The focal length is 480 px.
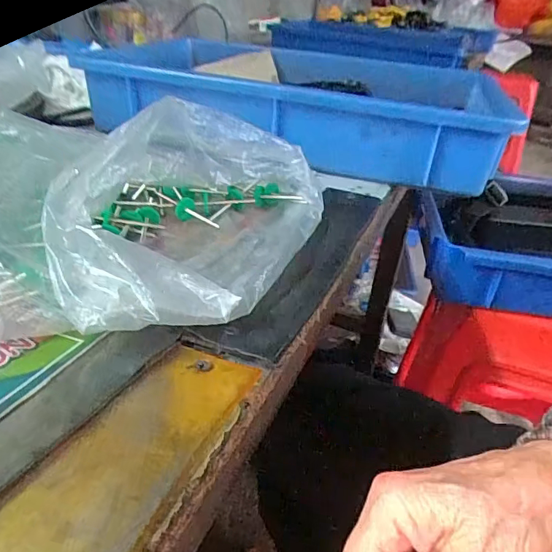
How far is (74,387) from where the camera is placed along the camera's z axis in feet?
0.66

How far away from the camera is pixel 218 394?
0.21 meters

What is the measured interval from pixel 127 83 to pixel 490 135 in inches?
14.34

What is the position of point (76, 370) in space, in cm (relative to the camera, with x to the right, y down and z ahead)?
(-8.8, 4.2, 21.1)

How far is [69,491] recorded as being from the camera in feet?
0.54

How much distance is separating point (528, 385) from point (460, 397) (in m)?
0.08

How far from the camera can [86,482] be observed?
0.17 metres

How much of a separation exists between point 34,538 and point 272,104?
0.40 m

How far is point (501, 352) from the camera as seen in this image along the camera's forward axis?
0.55 meters

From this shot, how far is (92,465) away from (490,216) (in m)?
0.58

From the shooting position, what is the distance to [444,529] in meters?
0.20

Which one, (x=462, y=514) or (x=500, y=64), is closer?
(x=462, y=514)

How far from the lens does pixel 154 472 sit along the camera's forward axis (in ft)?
0.56

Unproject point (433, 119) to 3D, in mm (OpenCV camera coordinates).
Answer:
(135, -134, 406)

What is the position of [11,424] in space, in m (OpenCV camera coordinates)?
(-0.102, 0.057, 0.184)

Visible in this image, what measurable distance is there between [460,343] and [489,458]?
386mm

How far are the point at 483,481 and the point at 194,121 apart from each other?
280 mm

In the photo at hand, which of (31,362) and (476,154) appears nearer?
(31,362)

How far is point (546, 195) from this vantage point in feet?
2.31

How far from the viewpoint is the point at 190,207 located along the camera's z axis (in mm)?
362

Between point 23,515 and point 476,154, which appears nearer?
point 23,515

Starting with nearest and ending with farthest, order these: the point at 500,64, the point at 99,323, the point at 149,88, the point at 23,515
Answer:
the point at 23,515 < the point at 99,323 < the point at 149,88 < the point at 500,64

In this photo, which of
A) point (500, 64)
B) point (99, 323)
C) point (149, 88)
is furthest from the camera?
point (500, 64)
